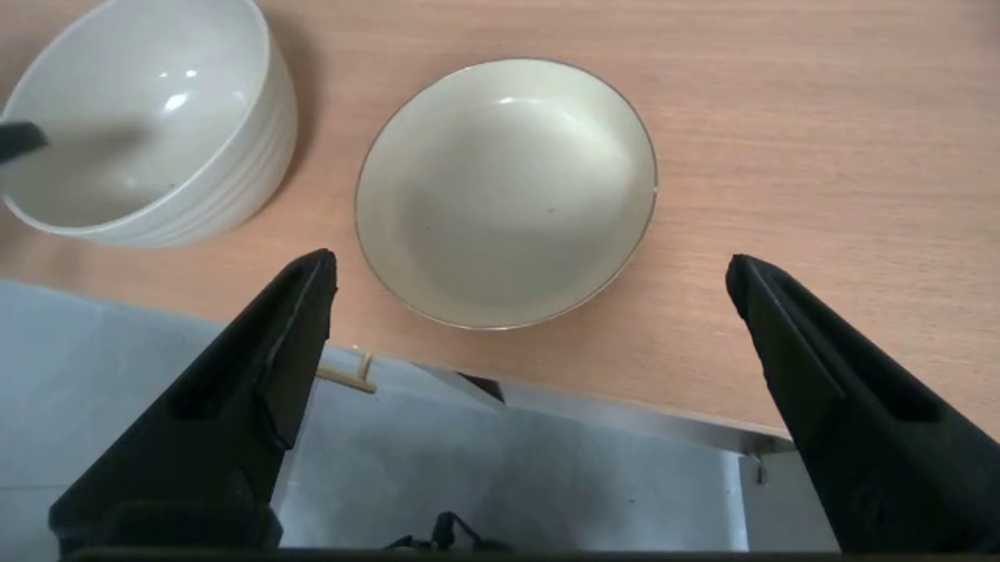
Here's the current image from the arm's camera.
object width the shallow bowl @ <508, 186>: 6 inches.
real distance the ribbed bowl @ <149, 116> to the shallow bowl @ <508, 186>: 8 inches.
